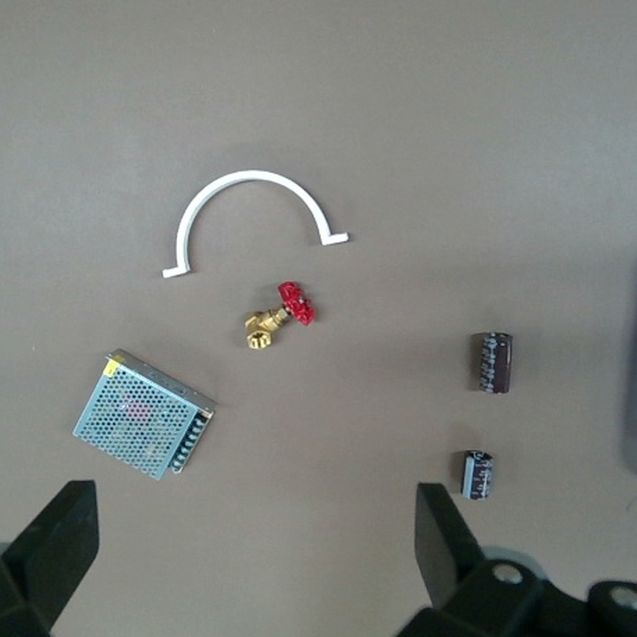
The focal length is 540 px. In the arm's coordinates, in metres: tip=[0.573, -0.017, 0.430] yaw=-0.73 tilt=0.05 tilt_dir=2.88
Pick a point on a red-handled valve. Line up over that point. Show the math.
Red-handled valve: pixel (278, 318)
Going straight down, the gripper lands at: (300, 320)
Offset right in the picture ≈ -0.023 m
Offset up in the picture ≈ 0.006 m
Picture right, in the arm's axes = (cos(yaw), sin(yaw)) = (cos(-0.73), sin(-0.73)) = (0.745, -0.667)
Picture up, in the arm's axes = (-sin(yaw), cos(yaw)) = (0.667, 0.745)
Move = offset right × picture right + offset up × picture up = -0.023 × (0.745, -0.667) + 0.006 × (0.667, 0.745) = (-0.013, 0.020) m
Target = tip + move = (0.573, -0.017) + (-0.013, 0.020) = (0.560, 0.003) m
Distance to move = √((-0.013)² + 0.020²) = 0.024 m
Lined up before the move (within 0.02 m)? 0.024 ≥ 0.02, so no
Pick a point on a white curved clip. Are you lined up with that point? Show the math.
White curved clip: pixel (248, 177)
Going straight down, the gripper lands at: (300, 320)
Offset right in the picture ≈ -0.052 m
Offset up in the picture ≈ 0.154 m
Picture right, in the arm's axes = (cos(yaw), sin(yaw)) = (cos(-0.73), sin(-0.73)) = (0.745, -0.667)
Picture up, in the arm's axes = (-sin(yaw), cos(yaw)) = (0.667, 0.745)
Move = offset right × picture right + offset up × picture up = -0.052 × (0.745, -0.667) + 0.154 × (0.667, 0.745) = (0.064, 0.149) m
Target = tip + move = (0.573, -0.017) + (0.064, 0.149) = (0.637, 0.132) m
Distance to move = √(0.064² + 0.149²) = 0.162 m
Lined up (within 0.02 m)? 0.162 ≥ 0.02, so no
